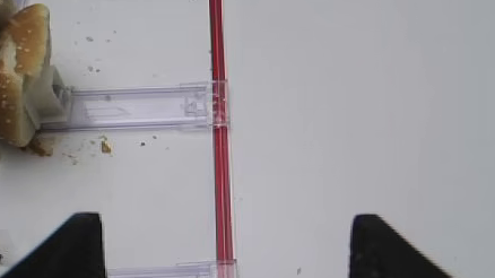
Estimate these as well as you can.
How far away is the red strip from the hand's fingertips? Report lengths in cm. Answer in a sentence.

The red strip is 23.9 cm away.

